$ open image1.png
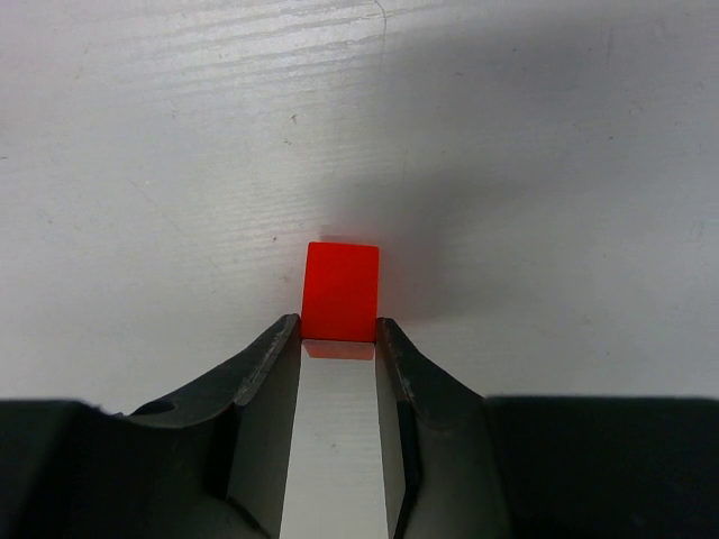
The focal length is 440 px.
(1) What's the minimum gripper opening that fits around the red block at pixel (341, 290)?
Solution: Around 0.025m, I'd say.
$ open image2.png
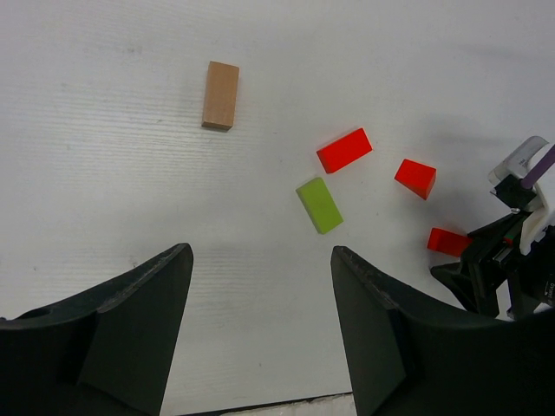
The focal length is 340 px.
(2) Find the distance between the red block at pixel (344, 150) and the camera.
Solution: About 0.325m from the camera.
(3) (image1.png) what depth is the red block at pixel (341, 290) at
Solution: The depth is 0.149m.
